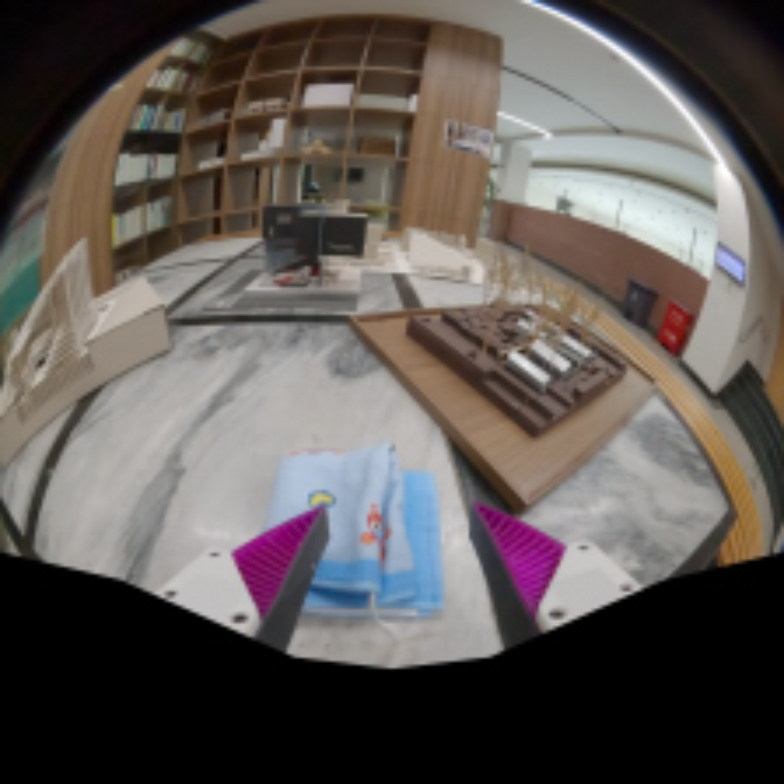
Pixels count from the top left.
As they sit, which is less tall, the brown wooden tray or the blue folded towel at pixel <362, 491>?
The brown wooden tray
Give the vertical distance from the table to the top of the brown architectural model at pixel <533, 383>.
Approximately 2.0 inches
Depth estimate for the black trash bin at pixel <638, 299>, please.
Approximately 105.7 inches
